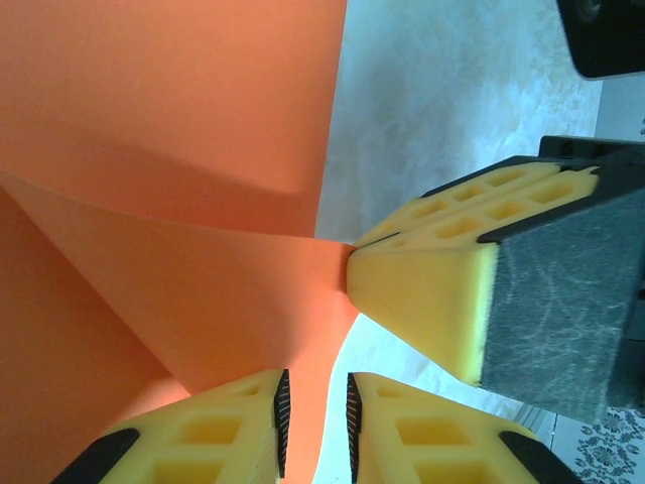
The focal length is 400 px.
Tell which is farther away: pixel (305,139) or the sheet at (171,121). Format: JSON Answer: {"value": "pixel (305,139)"}
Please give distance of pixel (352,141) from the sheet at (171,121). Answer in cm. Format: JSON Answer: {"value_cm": 6.5}
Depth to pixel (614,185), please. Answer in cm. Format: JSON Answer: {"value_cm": 8.4}
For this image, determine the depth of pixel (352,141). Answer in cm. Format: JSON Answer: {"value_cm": 13.4}
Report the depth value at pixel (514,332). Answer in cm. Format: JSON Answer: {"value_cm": 8.7}
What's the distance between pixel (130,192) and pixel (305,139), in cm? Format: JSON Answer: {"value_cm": 5.4}
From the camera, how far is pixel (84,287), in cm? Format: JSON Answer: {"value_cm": 7.7}
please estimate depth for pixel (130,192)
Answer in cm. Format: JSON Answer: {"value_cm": 8.3}
